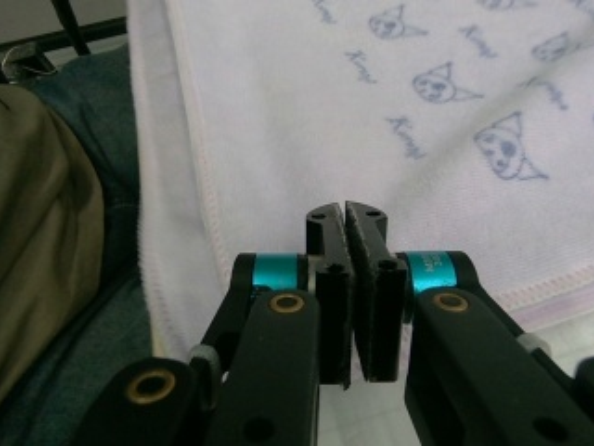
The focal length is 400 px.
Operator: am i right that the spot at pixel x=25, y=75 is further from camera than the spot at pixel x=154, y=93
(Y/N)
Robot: Y.
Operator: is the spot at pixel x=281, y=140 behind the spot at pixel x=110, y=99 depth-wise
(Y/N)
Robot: N.
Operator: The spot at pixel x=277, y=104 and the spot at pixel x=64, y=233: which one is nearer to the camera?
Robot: The spot at pixel x=277, y=104.
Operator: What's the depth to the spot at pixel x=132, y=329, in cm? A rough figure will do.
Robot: Roughly 24cm.
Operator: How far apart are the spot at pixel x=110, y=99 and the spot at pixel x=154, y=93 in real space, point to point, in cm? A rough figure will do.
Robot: Roughly 18cm.
